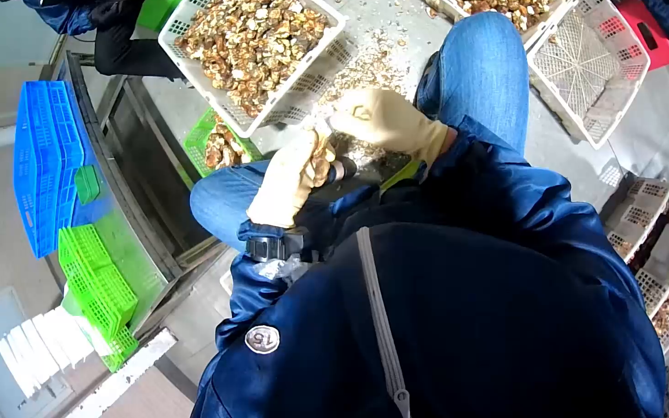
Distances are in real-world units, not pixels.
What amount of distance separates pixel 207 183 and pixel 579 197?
1045 millimetres

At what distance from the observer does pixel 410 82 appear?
2.519 feet

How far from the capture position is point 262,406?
161 mm

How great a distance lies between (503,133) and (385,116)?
0.596ft

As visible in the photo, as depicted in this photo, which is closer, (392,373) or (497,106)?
(392,373)

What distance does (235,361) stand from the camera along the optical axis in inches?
7.80

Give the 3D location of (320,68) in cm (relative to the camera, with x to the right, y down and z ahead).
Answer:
(-4.0, -35.5, 65.5)

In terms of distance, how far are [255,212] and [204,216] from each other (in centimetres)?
18.6

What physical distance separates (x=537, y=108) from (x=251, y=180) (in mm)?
856

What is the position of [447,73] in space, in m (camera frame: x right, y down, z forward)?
(0.172, -0.207, 0.371)

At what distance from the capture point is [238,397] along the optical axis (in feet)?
0.55

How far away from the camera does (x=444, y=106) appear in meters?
0.41

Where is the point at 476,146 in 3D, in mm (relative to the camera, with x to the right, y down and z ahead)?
(166, -72, 295)

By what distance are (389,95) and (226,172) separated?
363mm

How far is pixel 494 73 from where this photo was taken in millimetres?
302

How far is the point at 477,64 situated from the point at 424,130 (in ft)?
0.46

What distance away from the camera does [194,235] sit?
1140 mm

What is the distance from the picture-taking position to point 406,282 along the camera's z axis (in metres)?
0.19

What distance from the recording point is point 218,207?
50.1 cm
